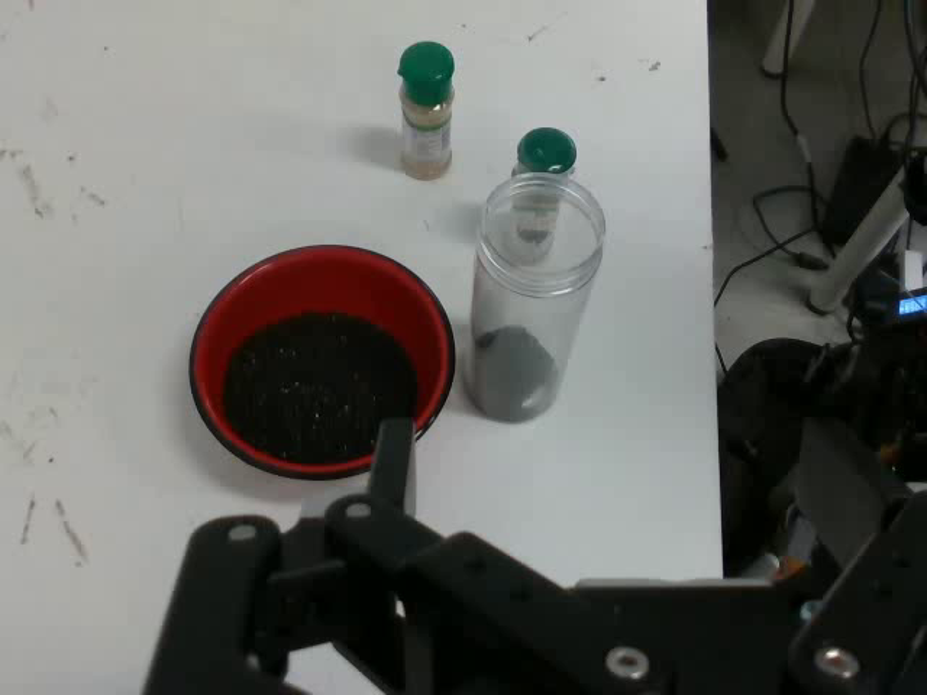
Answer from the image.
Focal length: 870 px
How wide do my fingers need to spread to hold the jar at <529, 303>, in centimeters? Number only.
5.8

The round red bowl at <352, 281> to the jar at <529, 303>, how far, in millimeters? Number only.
167

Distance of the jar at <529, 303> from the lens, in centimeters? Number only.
43.5

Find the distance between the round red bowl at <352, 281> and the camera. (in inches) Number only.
22.2

